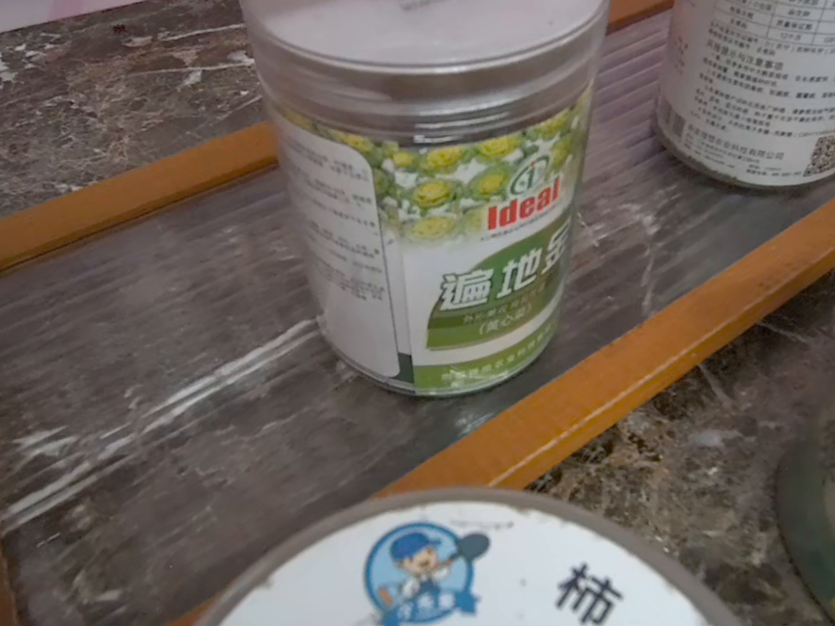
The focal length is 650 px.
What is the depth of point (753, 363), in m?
0.227
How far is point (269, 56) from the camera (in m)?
0.134
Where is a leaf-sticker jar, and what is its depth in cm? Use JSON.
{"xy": [426, 18], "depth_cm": 13.2}
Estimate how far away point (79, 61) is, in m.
0.350
